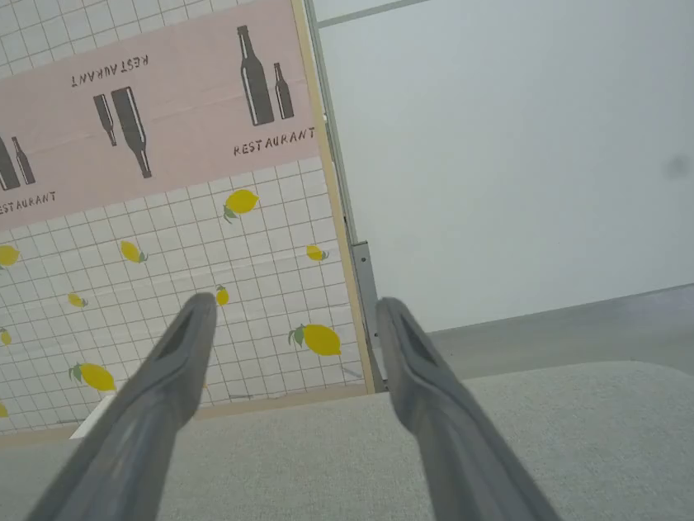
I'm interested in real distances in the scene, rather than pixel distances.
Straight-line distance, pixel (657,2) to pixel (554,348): 82cm.
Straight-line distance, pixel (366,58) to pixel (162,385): 102cm.
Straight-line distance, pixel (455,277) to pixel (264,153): 60cm.
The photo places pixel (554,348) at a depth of 111cm.
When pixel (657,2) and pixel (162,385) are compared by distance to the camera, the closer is pixel (162,385).
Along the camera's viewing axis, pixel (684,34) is 100cm out.
